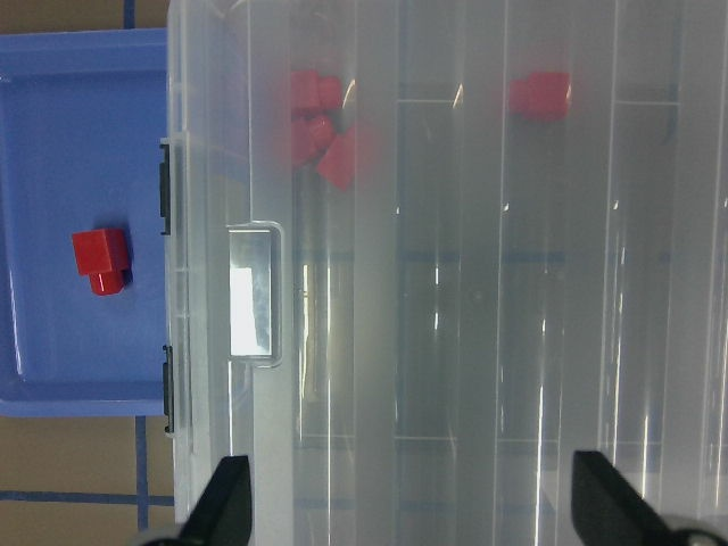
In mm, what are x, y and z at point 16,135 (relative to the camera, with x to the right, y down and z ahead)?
(-315, -125, 472)

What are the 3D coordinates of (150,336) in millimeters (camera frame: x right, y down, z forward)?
(-199, 56, 486)

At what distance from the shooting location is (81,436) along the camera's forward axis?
19.58 inches

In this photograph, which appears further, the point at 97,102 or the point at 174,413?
the point at 97,102

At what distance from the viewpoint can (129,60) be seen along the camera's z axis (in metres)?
0.454

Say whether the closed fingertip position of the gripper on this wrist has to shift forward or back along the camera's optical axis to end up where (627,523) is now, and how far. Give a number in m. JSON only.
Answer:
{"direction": "back", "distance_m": 0.047}

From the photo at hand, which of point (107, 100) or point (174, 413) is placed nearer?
point (174, 413)

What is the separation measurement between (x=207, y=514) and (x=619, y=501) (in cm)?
9.1

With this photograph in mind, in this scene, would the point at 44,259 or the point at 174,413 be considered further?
the point at 44,259

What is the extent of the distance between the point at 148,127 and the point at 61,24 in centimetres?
11.8

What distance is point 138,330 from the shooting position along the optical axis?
1.593ft

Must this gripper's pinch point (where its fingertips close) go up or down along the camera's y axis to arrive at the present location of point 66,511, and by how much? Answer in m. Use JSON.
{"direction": "down", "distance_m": 0.170}

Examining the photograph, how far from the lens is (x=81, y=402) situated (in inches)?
18.68

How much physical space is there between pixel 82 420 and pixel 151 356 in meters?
0.093

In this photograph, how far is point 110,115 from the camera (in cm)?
46.8

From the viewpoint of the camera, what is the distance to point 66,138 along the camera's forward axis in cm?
47.1

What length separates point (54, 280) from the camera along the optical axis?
0.484 m

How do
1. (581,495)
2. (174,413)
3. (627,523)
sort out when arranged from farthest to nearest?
1. (174,413)
2. (581,495)
3. (627,523)

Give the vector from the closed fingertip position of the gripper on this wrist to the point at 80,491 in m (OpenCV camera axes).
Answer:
(-0.287, 0.150, 0.343)

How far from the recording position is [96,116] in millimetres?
468

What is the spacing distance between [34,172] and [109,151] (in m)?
0.072

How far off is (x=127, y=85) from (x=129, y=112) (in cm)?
2.2

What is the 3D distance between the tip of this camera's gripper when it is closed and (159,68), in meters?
0.427

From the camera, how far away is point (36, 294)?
486mm

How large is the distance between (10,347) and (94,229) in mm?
136

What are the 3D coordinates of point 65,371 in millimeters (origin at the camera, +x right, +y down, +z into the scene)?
(-281, 90, 491)

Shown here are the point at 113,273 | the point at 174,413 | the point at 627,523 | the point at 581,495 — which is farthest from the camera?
the point at 113,273
